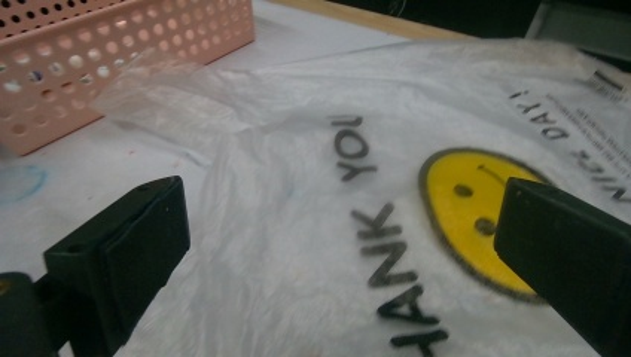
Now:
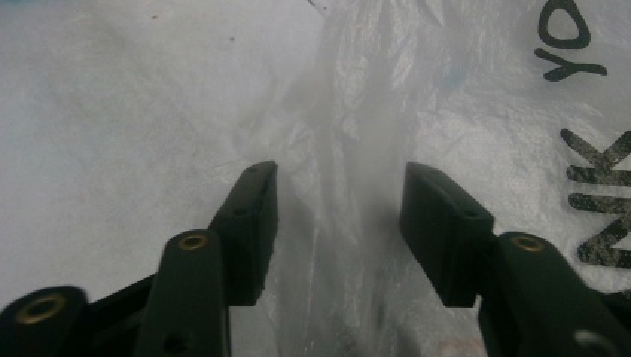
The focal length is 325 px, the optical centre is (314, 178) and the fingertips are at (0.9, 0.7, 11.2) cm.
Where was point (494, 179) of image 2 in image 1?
[316, 251]
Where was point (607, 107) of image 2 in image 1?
[377, 191]
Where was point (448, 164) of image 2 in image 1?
[287, 248]
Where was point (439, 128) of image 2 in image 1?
[280, 227]
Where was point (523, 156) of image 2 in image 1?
[331, 232]
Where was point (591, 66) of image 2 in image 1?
[368, 167]
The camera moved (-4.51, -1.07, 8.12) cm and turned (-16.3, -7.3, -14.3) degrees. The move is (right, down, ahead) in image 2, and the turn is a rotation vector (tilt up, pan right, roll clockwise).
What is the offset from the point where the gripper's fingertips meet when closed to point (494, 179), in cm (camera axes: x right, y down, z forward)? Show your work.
In image 1: (316, 251)
Lens distortion: small
Corrected for the turn = (316, 251) rotated by (16.3, 7.3, 14.3) degrees = (351, 162)
Parallax in x = 351 − 494 = -143 px
Pixels from centre = 351 − 314 = 37 px
Depth = (focal length × move right − pixels from centre × move ahead) / parallax = (325 × (-4.51) − 37 × 8.12) / (-143) = (-1465.75 − 300.44) / (-143) = -1766.19 / (-143) = 12.4 cm
Right of the camera = (x − centre x) × depth / focal length = (494 − 314) × 12.4 / 325 = 6.9 cm
Down from the camera = (y − centre y) × depth / focal length = (179 − 178) × 12.4 / 325 = 0.0 cm
From the fingertips = (right, down, depth) − fingertips = (6.9, 0.0, 12.4) − (0.9, 0.7, 11.2) = (6.0, -0.7, 1.2) cm
Between the fingers? no
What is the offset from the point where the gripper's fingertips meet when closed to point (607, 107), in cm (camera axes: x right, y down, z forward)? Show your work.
In image 1: (377, 191)
Lens distortion: small
Corrected for the turn = (377, 191) rotated by (16.3, 7.3, 14.3) degrees = (430, 118)
Parallax in x = 430 − 607 = -177 px
Pixels from centre = 430 − 314 = 116 px
Depth = (focal length × move right − pixels from centre × move ahead) / parallax = (325 × (-4.51) − 116 × 8.12) / (-177) = (-1465.75 − 941.92) / (-177) = -2407.67 / (-177) = 13.6 cm
Right of the camera = (x − centre x) × depth / focal length = (607 − 314) × 13.6 / 325 = 12.3 cm
Down from the camera = (y − centre y) × depth / focal length = (107 − 178) × 13.6 / 325 = -3.0 cm
From the fingertips = (right, down, depth) − fingertips = (12.3, -3.0, 13.6) − (0.9, 0.7, 11.2) = (11.4, -3.7, 2.4) cm
Between the fingers? no
